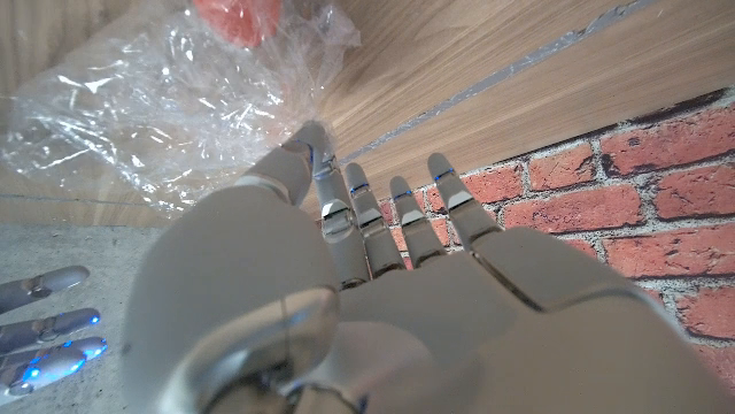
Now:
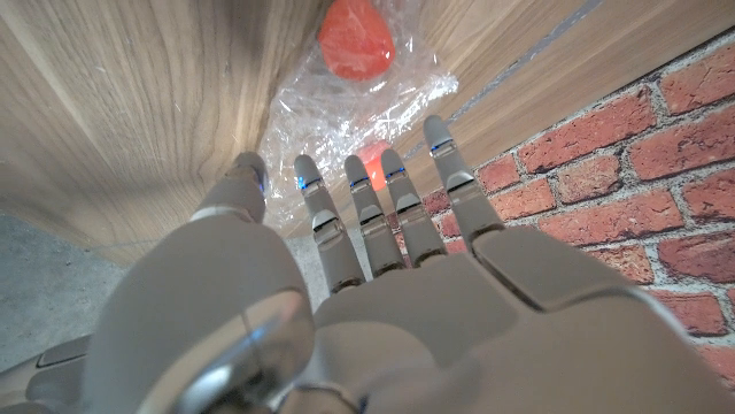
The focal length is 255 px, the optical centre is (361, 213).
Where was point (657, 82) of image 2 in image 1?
[527, 163]
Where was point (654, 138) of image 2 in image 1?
[519, 205]
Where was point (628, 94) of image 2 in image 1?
[509, 166]
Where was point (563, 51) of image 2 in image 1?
[461, 116]
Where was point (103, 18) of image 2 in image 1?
out of view
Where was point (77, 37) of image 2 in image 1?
out of view
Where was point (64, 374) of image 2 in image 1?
out of view
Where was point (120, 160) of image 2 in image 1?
out of view
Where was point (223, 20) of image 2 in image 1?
out of view
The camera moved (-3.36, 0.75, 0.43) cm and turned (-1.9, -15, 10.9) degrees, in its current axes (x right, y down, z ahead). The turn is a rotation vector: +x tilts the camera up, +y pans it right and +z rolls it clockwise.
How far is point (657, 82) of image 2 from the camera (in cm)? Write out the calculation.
Match in image 1: (527, 163)
Lens distortion: small, but non-square pixels can throw off triangulation
Depth by eye ≈ 35.8 cm
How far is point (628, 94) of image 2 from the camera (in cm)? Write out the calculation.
Match in image 1: (509, 166)
Lens distortion: small, but non-square pixels can throw off triangulation
Depth by eye ≈ 38.2 cm
